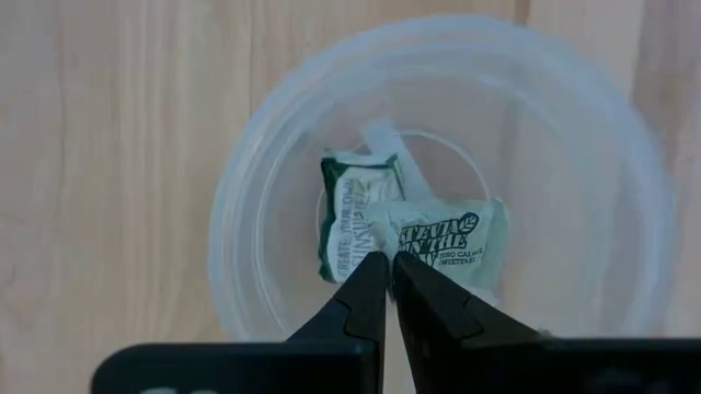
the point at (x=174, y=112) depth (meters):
0.13
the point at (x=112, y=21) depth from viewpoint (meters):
0.12
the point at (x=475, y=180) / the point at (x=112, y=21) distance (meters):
0.14
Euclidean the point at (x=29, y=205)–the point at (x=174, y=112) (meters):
0.06
